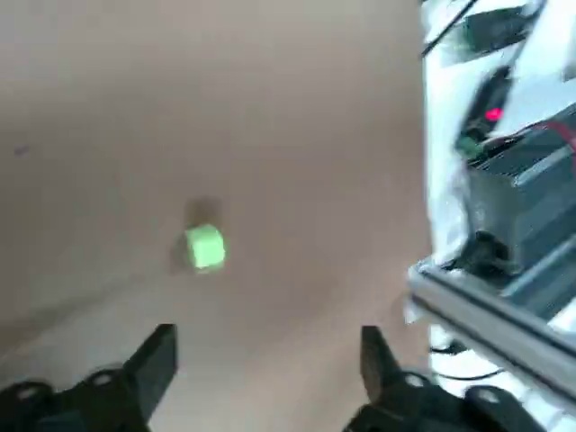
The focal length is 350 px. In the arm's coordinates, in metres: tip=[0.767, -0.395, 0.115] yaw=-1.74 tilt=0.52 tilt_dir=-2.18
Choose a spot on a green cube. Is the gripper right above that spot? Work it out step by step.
Green cube: at (205, 247)
Going straight down, the gripper lands at: (212, 251)
Offset right in the picture: about -0.004 m
Offset up in the picture: about 0.003 m
Picture right, in the arm's axes = (cos(yaw), sin(yaw)) = (cos(-1.74), sin(-1.74)) = (-0.168, -0.986)
Picture up, in the arm's axes = (-sin(yaw), cos(yaw)) = (0.986, -0.168)
Move = offset right * picture right + offset up * picture up = -0.004 * (-0.168, -0.986) + 0.003 * (0.986, -0.168) = (0.004, 0.003) m
New position = tip + move = (0.767, -0.395) + (0.004, 0.003) = (0.771, -0.392) m
Distance to move = sqrt(0.004^2 + 0.003^2) = 0.005 m
Lined up (within 0.02 m)? 0.005 < 0.02, so yes
